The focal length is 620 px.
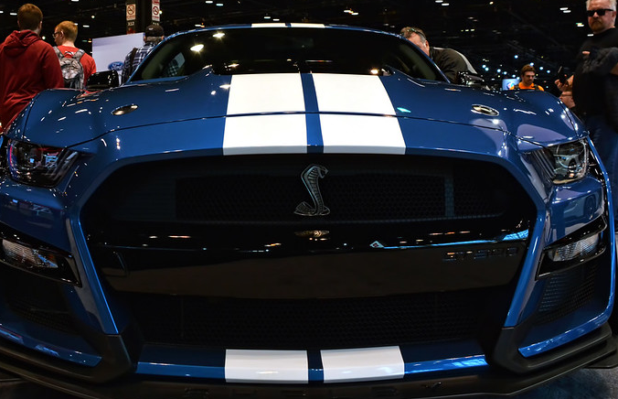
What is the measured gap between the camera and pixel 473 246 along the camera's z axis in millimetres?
1261

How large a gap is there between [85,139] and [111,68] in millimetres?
7872

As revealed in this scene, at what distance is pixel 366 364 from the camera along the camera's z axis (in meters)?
1.22

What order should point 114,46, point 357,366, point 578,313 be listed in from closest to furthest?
point 357,366
point 578,313
point 114,46

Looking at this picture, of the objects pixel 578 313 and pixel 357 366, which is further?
pixel 578 313

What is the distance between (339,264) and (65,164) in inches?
24.6

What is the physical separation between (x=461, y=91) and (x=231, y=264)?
0.86 m

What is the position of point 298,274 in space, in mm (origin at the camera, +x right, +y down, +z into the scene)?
(-21, 149, 1232)

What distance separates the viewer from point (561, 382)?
67.2 inches

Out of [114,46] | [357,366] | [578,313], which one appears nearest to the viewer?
[357,366]

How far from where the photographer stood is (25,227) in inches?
51.9

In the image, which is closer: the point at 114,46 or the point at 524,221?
the point at 524,221

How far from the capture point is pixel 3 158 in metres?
1.49

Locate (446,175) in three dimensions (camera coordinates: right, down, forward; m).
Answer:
(0.30, -0.05, 1.35)

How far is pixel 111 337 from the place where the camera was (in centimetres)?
124

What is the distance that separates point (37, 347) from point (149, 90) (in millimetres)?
711

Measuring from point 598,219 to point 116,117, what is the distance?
1143 millimetres

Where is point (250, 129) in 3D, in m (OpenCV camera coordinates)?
(-0.12, -0.15, 1.29)

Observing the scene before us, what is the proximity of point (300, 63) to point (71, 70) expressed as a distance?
10.0 feet

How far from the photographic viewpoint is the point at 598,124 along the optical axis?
3.79m

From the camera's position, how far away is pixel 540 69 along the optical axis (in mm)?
30048

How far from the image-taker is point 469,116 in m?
1.42

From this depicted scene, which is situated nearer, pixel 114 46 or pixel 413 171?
pixel 413 171
